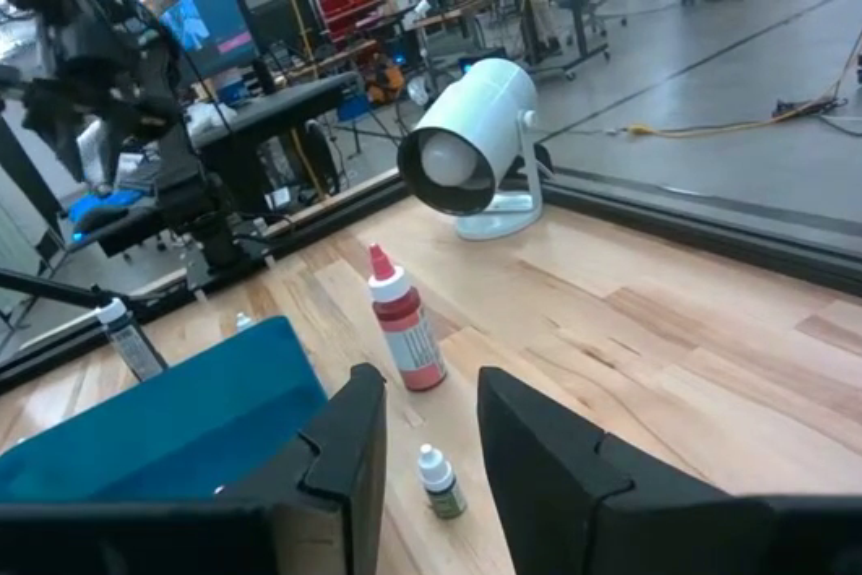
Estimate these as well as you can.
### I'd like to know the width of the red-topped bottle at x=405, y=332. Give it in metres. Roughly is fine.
The red-topped bottle at x=405, y=332: about 0.03 m.

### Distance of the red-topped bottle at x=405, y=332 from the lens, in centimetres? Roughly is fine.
The depth is 38 cm.

